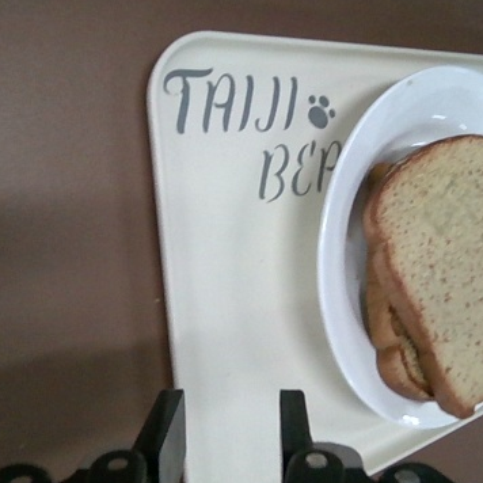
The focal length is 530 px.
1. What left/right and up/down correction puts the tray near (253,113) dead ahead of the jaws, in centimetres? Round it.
Right: 0 centimeters, then up: 11 centimeters.
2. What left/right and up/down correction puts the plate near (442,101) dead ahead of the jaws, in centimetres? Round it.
Right: 12 centimeters, then up: 12 centimeters.
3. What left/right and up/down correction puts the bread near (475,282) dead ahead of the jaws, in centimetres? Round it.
Right: 13 centimeters, then up: 2 centimeters.
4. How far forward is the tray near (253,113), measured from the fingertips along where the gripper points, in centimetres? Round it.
Roughly 13 centimeters.
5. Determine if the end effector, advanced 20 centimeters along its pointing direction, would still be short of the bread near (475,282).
Nope.
